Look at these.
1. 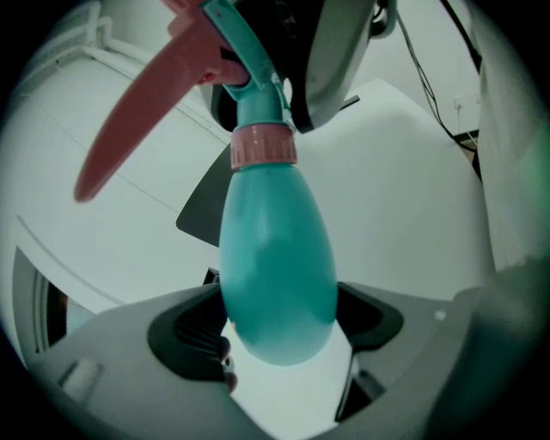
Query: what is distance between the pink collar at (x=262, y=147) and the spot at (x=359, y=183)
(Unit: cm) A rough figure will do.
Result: about 27 centimetres
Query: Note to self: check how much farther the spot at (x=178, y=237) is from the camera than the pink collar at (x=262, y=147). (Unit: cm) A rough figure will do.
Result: about 41 centimetres
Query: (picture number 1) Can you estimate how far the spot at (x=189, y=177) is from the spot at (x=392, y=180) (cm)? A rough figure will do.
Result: about 75 centimetres
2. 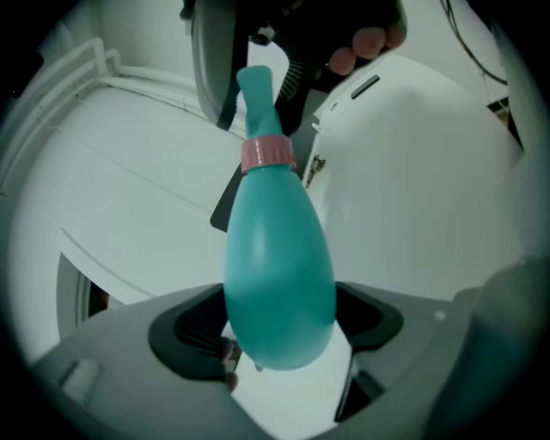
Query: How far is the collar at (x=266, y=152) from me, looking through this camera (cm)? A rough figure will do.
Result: about 7 centimetres
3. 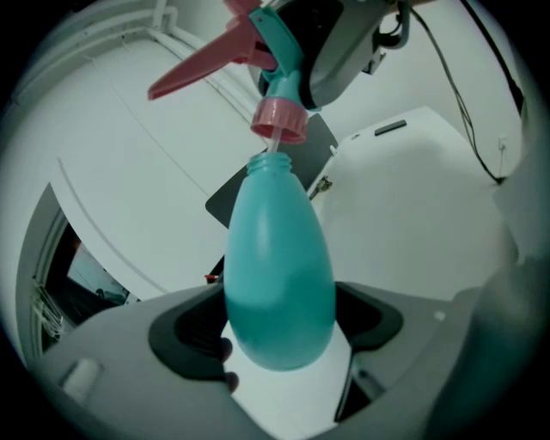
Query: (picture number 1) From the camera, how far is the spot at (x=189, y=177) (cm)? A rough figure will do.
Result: about 55 centimetres
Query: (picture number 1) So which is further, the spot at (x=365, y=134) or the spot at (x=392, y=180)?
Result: the spot at (x=365, y=134)
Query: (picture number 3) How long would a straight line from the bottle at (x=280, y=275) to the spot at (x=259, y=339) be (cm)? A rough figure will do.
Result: about 5 centimetres
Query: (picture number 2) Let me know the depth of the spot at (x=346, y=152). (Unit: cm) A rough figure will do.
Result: about 35 centimetres
